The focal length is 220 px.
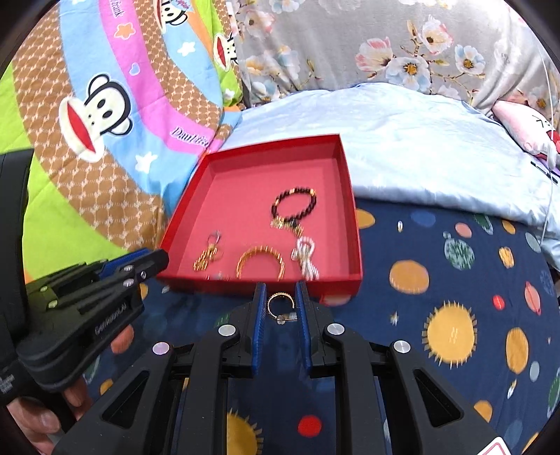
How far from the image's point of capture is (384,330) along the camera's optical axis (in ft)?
0.577

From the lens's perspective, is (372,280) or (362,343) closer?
(362,343)

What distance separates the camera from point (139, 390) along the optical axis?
45mm

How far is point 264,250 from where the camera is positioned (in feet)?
0.886

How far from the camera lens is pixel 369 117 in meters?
0.563

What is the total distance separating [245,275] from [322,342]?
191 millimetres

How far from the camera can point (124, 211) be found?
0.325 meters

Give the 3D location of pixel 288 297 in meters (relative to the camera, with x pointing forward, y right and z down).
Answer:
(0.221, 0.008, 0.064)

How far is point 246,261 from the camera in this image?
0.876 ft

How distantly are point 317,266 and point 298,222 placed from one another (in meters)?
0.067

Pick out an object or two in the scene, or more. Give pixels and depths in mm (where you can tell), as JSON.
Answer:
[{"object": "dark bead bracelet", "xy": [294, 205]}, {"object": "navy planet-print sheet", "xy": [438, 280], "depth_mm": 197}, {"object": "red shallow box", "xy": [350, 196], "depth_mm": 241}, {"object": "thin gold hoop earring", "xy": [280, 306]}, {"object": "gold cuff bangle", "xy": [261, 261]}]

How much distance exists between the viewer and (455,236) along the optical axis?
23.4 centimetres

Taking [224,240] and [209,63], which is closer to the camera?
[224,240]

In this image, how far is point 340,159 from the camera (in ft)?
1.028

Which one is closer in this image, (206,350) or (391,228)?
(206,350)

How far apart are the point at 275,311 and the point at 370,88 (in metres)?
1.009

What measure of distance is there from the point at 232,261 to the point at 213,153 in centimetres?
20.9

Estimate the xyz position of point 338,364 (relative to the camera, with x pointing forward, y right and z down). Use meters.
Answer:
(0.062, 0.019, 0.044)
